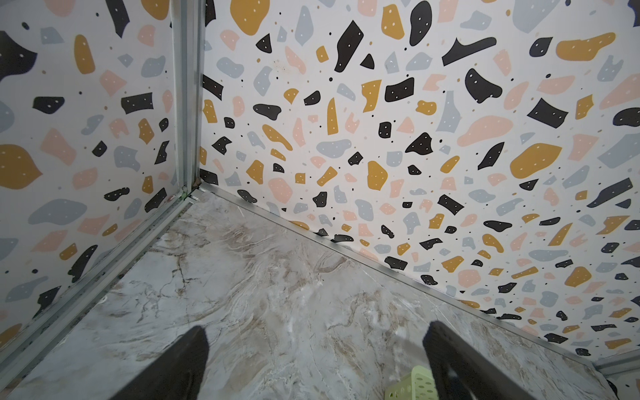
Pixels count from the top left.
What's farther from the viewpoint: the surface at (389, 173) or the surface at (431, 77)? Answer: The surface at (389, 173)
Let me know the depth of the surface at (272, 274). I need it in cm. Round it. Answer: About 42 cm
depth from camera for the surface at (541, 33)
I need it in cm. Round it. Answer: About 29 cm
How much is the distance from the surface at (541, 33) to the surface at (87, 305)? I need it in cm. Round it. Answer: About 67 cm
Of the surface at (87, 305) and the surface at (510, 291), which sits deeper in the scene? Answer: The surface at (510, 291)
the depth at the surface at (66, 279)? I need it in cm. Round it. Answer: About 32 cm
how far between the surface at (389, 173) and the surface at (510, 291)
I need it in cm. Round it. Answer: About 43 cm
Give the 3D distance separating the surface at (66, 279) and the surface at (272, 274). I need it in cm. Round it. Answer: About 30 cm
